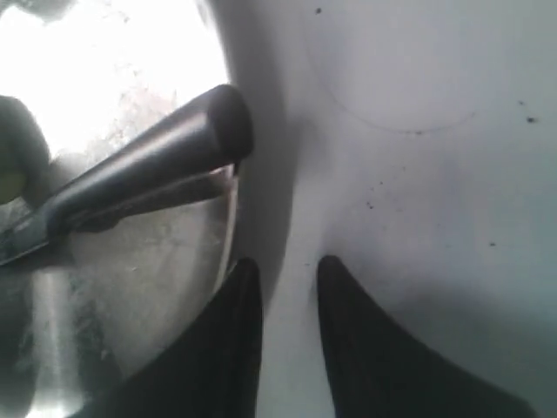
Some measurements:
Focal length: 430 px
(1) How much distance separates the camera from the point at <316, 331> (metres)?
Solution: 0.140
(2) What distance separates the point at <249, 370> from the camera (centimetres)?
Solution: 9.7
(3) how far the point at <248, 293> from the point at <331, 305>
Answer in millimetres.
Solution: 20
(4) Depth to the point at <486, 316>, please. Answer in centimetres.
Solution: 11.5
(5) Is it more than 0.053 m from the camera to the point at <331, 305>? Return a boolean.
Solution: true
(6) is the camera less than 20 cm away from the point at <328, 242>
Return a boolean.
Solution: true
